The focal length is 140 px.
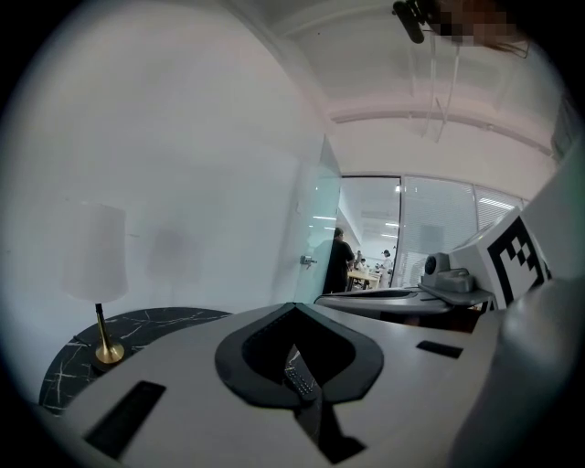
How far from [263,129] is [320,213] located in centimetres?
97.8

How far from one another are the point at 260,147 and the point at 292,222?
0.618 meters

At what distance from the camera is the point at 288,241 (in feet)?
3.729

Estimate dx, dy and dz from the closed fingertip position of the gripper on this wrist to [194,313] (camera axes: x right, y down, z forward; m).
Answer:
(-0.432, 0.285, 0.368)

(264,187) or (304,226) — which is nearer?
(264,187)

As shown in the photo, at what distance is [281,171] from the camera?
3.152 feet

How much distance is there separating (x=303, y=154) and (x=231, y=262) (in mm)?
1106

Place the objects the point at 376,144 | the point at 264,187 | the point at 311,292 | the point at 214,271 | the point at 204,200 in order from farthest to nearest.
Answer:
the point at 376,144 > the point at 311,292 > the point at 264,187 > the point at 214,271 > the point at 204,200

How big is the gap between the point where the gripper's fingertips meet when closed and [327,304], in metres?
0.024

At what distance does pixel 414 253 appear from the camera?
1350mm

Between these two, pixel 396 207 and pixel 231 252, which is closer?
pixel 231 252

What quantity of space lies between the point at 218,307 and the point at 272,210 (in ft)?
2.282

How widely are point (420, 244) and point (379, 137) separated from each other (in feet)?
5.634

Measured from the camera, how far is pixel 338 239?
2140 millimetres

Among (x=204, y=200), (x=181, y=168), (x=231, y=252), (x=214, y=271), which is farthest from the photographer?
(x=231, y=252)

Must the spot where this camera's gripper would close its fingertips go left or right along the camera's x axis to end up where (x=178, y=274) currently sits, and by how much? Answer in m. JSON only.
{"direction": "left", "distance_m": 0.496}

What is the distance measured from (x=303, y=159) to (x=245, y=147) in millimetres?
647

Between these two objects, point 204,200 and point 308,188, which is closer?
point 204,200

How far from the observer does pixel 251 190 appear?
30.27 inches

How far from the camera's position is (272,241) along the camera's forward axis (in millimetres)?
984

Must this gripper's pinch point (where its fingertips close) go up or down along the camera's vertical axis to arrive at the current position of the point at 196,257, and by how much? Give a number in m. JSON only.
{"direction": "down", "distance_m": 0.043}

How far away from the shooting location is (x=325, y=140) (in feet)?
4.398

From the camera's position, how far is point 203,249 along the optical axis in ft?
1.892

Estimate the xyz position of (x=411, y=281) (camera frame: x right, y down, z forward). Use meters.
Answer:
(1.454, 0.558, 1.320)

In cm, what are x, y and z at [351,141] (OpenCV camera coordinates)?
(98.1, -157.4, 191.3)

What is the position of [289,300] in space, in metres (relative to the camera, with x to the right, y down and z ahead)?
(-0.027, 0.616, 1.251)

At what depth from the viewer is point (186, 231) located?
502 mm
